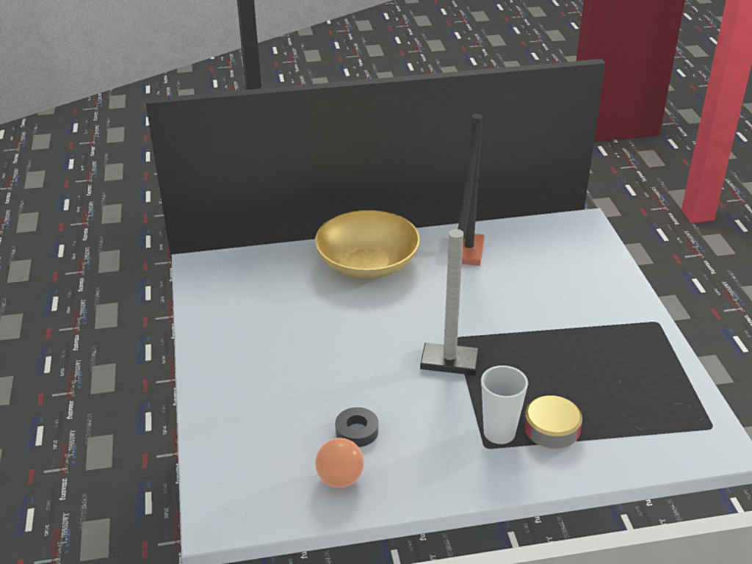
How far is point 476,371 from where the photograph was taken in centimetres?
164.0

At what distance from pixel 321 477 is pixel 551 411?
0.36m

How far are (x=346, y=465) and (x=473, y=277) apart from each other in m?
0.56

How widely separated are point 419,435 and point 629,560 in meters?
0.46

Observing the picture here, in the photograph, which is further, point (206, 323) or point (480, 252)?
point (480, 252)

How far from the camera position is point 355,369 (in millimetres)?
1648

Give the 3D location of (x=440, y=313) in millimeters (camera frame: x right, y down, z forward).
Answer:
(114, 55, 1761)

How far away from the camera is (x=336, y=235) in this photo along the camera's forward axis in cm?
190.9

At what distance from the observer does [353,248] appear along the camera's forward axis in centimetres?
190.9

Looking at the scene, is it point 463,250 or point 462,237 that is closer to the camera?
point 462,237

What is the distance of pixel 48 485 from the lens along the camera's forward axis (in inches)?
88.27

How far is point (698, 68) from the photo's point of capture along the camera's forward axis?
389.0 centimetres

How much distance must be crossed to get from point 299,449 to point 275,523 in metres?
0.14

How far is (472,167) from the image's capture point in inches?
66.81

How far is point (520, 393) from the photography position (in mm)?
1446

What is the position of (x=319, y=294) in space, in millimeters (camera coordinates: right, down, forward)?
(-101, 22, 1806)

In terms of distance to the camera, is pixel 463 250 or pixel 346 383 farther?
pixel 463 250
